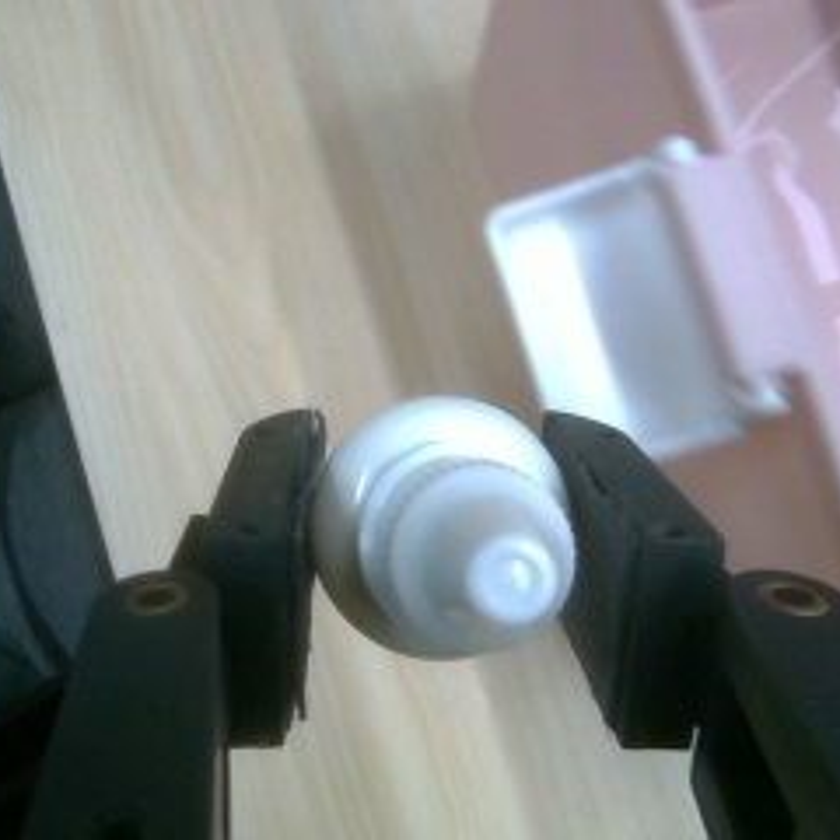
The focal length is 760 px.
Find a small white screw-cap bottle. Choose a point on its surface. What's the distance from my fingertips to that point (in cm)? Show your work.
Where the fingertips would meet: at (416, 464), depth ~ 11.2 cm
Small white screw-cap bottle: at (411, 481), depth ~ 7.9 cm
Forward = object depth - fingertip depth = 7.9 - 11.2 = -3.3 cm
Right of the fingertips ~ -0.3 cm
Down from the fingertips ~ 0.0 cm
Total distance = sqrt(forward**2 + right**2 + down**2) = sqrt((-3.3)**2 + (-0.3)**2 + 0.0**2) = 3.3 cm
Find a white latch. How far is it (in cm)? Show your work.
Pixel: (638, 299)
Opposite edges: (564, 185), (661, 455)
Span in the image = sqrt((661 - 564)**2 + (455 - 185)**2) = 287 px
Physical span ~ 4.6 cm
Depth = focal length * physical span / span in the image = 760 * 4.6 / 287 = 12.2 cm
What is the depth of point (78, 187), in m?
0.237
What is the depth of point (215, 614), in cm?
6.7
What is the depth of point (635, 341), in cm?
12.1
